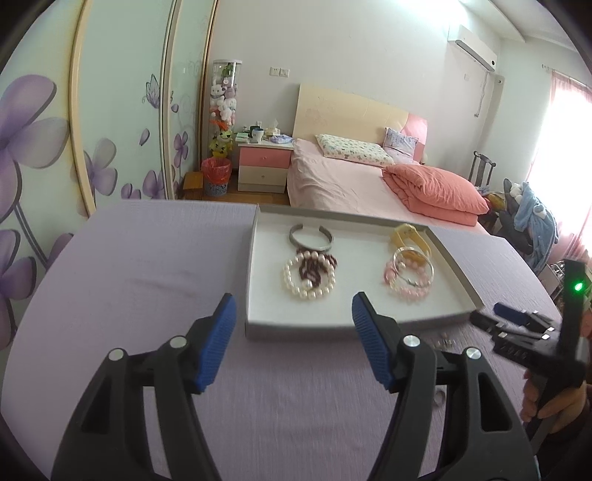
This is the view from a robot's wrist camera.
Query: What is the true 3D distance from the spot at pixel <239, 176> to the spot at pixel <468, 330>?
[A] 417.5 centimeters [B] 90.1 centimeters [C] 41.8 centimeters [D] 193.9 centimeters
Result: D
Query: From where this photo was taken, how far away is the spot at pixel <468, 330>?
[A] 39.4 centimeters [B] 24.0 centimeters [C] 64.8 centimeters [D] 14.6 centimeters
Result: B
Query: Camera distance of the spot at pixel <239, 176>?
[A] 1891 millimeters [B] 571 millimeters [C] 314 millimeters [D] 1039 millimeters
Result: A
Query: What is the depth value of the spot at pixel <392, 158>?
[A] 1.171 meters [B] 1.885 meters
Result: B
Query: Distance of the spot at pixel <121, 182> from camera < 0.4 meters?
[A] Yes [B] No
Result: B
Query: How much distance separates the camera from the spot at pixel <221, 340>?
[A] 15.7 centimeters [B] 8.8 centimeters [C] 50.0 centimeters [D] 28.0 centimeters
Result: B
